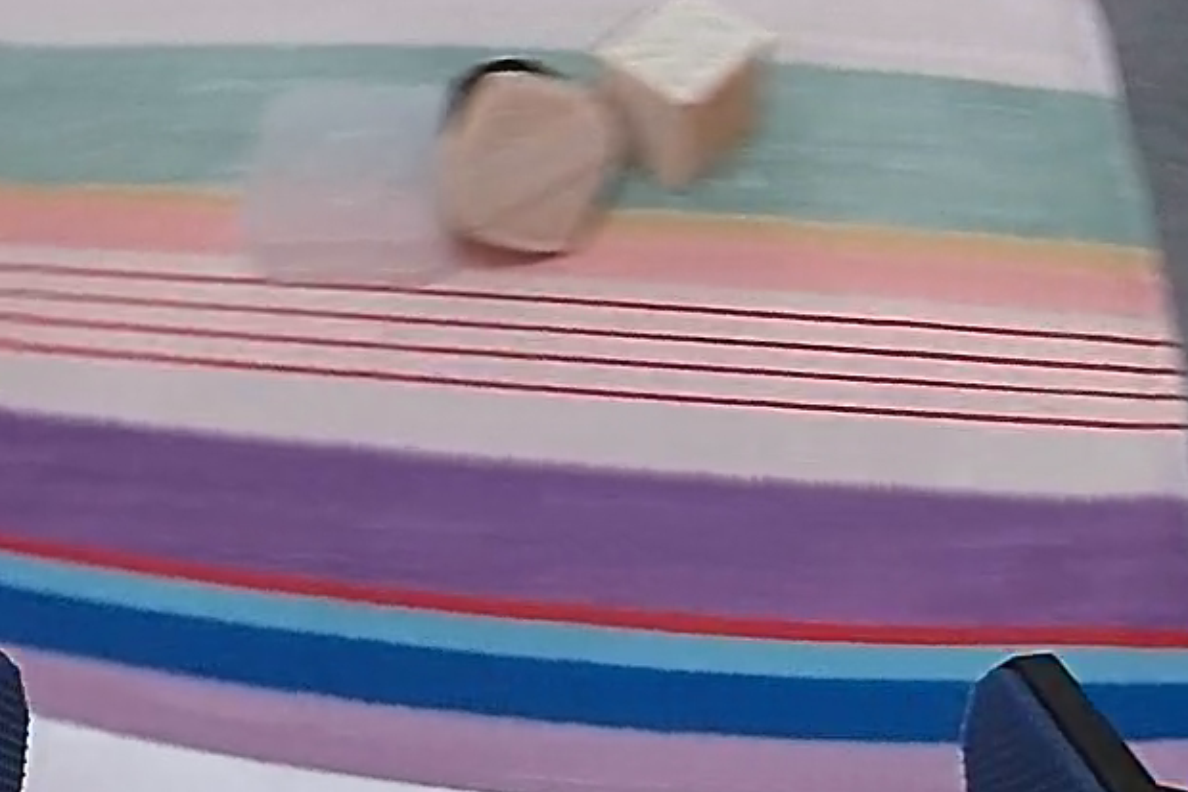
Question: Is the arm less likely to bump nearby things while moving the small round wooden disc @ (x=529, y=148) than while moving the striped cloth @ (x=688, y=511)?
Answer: yes

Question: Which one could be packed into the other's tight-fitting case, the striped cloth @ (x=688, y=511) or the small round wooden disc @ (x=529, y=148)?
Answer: the small round wooden disc

